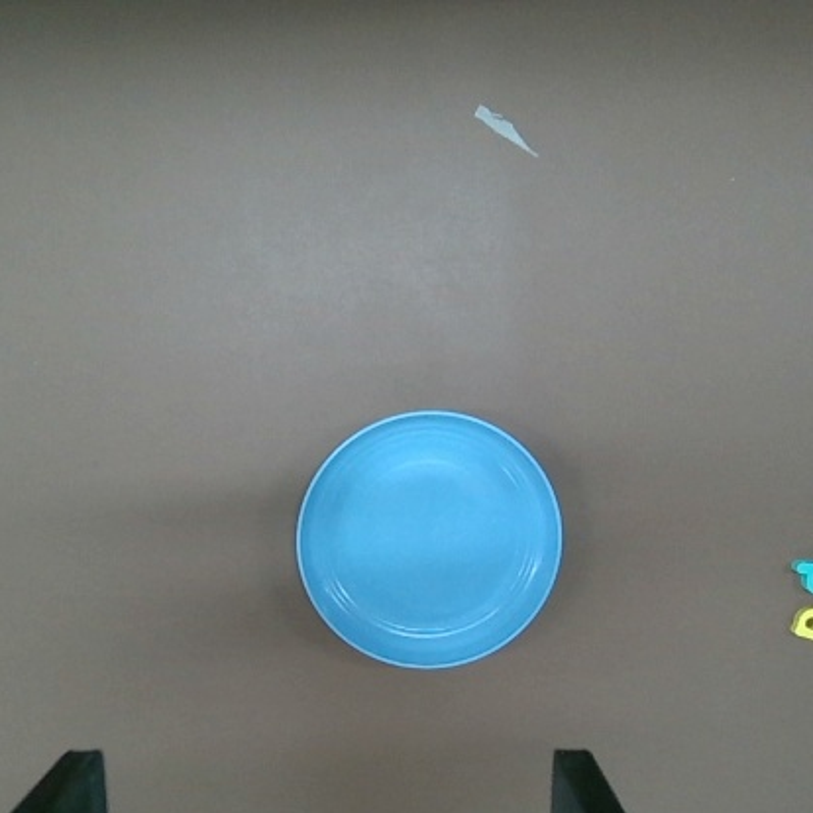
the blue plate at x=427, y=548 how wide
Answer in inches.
Approximately 7.7in.

